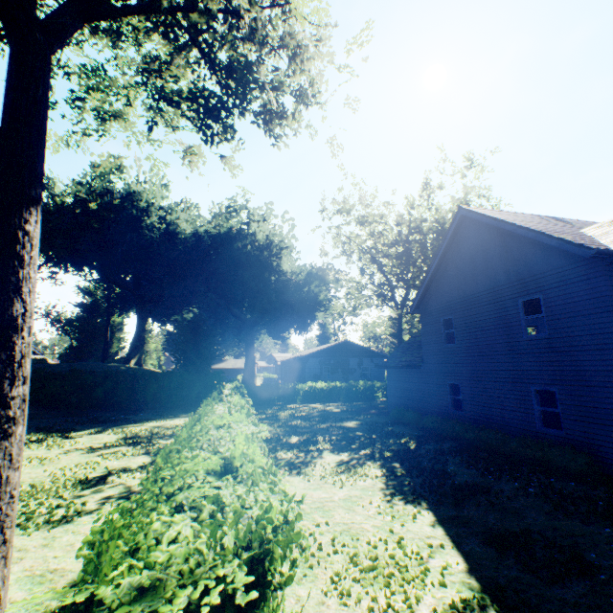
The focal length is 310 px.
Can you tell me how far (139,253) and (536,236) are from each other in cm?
4019

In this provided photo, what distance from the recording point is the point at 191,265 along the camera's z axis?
3850cm

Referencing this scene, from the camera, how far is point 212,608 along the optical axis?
1764 mm

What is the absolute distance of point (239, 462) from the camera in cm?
371

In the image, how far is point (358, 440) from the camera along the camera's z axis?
1431cm

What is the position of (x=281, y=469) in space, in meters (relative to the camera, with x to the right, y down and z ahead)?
(-0.86, 5.54, 10.41)

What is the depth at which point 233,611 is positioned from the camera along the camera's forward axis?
1.75m

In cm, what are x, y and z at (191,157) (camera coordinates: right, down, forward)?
(-417, -538, 1107)

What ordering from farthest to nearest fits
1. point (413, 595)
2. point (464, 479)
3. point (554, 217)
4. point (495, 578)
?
point (554, 217)
point (464, 479)
point (495, 578)
point (413, 595)

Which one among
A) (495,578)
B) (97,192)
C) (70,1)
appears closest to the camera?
(495,578)

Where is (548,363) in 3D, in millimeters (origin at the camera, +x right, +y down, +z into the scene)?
(9043, 2131, 11461)

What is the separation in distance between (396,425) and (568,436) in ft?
28.2

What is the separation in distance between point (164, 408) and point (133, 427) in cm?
917

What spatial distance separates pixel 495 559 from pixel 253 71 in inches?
418

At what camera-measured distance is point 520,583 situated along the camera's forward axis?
4855mm

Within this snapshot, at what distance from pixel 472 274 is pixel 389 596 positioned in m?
14.2

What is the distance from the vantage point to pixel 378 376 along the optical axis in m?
38.1

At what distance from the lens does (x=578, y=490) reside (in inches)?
331

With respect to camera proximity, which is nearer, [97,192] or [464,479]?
[464,479]

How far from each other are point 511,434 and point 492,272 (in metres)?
7.04

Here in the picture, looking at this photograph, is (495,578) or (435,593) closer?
(435,593)

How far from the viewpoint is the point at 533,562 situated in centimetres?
537

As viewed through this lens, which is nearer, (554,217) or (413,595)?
(413,595)
